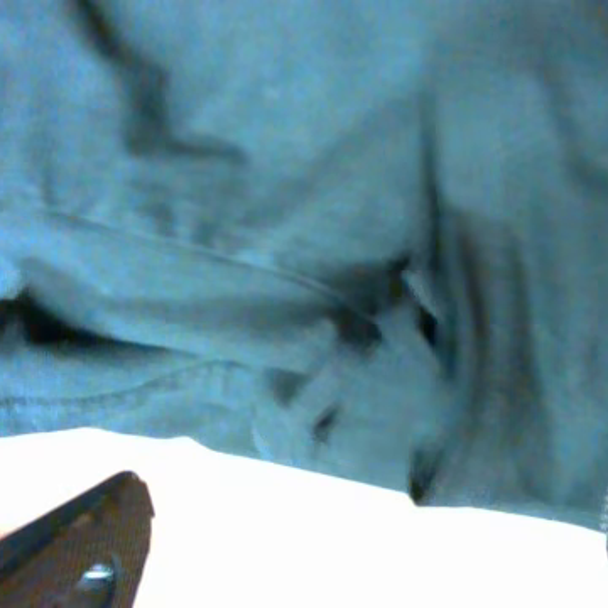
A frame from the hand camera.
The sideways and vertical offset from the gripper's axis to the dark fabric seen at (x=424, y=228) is 1.4 centimeters right and 2.2 centimeters up.
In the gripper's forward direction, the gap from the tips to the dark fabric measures 9.0 centimeters.
